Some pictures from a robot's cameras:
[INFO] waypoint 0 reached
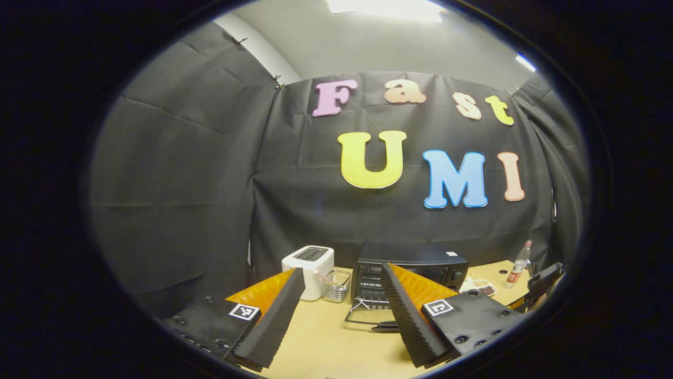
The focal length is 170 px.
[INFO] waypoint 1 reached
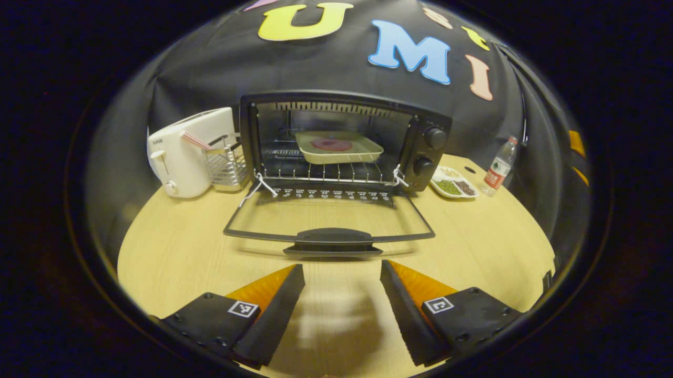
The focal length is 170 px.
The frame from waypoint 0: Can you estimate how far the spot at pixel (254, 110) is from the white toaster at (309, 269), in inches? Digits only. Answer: 43.1
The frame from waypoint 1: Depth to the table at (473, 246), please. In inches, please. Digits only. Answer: 8.1
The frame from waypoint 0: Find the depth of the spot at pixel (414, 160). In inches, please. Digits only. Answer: 29.6
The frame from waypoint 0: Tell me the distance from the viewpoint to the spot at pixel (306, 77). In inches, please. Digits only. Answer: 82.0
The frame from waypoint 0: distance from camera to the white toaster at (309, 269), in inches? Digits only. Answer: 18.2
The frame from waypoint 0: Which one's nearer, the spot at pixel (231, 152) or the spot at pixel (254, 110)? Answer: spot at pixel (231, 152)
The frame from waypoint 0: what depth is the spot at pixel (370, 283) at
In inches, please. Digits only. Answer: 19.3
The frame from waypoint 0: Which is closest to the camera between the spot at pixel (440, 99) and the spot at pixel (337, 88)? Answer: spot at pixel (440, 99)
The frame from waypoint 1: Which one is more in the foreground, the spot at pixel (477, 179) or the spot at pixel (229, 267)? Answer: spot at pixel (229, 267)
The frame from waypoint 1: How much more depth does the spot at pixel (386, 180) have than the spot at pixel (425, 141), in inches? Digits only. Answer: 2.5
